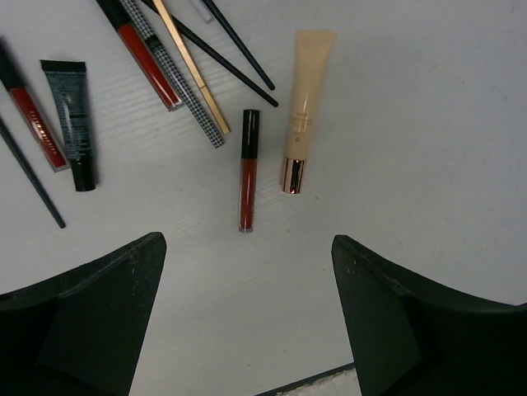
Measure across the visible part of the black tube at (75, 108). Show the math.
Actual span ≈ 9.3 cm
Edges: (62, 61), (96, 183)
Apparent span = √((96 − 62)² + (183 − 61)²) = 127 px
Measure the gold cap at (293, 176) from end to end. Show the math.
Actual span ≈ 2.9 cm
Edges: (291, 193), (295, 160)
Apparent span = √((295 − 291)² + (193 − 160)²) = 33 px
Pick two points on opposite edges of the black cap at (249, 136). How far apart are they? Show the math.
Actual span ≈ 3.8 cm
Edges: (249, 159), (251, 110)
Apparent span = √((251 − 249)² + (159 − 110)²) = 49 px
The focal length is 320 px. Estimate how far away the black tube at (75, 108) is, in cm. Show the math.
Distance from the camera = focal length × actual span / apparent span = 320 × 9.3 / 127 = 23.4 cm
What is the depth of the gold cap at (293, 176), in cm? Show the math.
Distance from the camera = focal length × actual span / apparent span = 320 × 2.9 / 33 = 28.1 cm
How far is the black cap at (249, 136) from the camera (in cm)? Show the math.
Distance from the camera = focal length × actual span / apparent span = 320 × 3.8 / 49 = 24.8 cm
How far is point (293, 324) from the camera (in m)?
0.325
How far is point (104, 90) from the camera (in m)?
0.247
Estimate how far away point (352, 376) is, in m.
0.351
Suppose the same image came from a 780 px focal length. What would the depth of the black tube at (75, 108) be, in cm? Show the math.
Distance from the camera = focal length × actual span / apparent span = 780 × 9.3 / 127 = 57.1 cm
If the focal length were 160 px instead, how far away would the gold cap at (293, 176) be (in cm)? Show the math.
Distance from the camera = focal length × actual span / apparent span = 160 × 2.9 / 33 = 14.1 cm
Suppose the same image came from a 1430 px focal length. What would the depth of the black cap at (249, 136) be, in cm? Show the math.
Distance from the camera = focal length × actual span / apparent span = 1430 × 3.8 / 49 = 110.9 cm
